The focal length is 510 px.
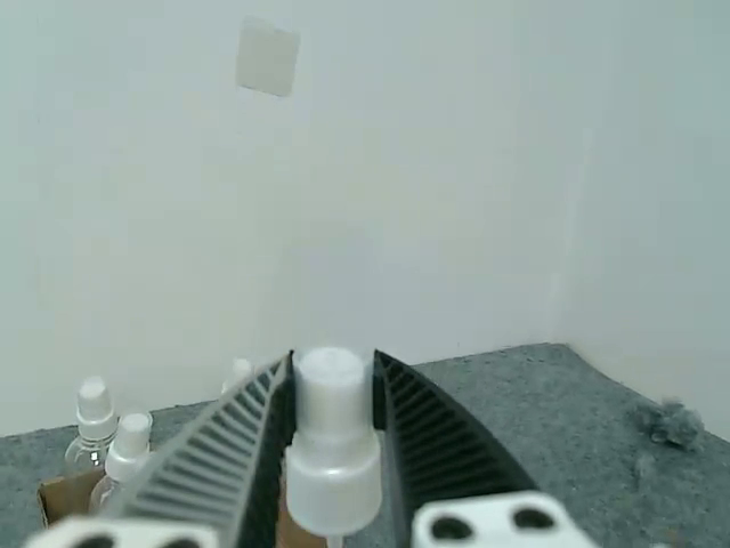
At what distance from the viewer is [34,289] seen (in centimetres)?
49.6

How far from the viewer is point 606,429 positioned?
2.280 feet

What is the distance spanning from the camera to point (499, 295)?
849mm

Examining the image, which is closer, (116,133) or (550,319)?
(116,133)

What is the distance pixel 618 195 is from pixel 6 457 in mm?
862

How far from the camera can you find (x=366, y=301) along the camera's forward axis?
0.711 m

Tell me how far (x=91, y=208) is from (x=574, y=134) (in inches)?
26.33

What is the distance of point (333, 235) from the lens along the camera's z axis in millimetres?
639

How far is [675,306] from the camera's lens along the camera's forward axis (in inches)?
30.26

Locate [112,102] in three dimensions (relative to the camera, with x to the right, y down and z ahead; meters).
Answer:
(-0.228, -0.161, 0.467)

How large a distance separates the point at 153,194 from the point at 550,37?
54.0 cm

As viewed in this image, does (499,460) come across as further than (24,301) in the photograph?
No

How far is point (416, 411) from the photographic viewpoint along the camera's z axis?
4.04 inches

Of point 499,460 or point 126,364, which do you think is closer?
point 499,460

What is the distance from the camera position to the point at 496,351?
0.864 m

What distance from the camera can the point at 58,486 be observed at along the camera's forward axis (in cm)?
37.9

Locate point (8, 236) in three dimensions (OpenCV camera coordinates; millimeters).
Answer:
(-325, -39, 470)

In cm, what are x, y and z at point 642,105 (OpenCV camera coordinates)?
(41.1, -25.8, 76.4)

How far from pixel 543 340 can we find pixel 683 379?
0.244m

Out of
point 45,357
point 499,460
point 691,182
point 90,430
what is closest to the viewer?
point 499,460

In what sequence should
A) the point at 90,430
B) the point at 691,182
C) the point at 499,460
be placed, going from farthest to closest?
the point at 691,182 > the point at 90,430 > the point at 499,460

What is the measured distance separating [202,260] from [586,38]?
0.602 meters

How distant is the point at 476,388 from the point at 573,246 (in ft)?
1.103
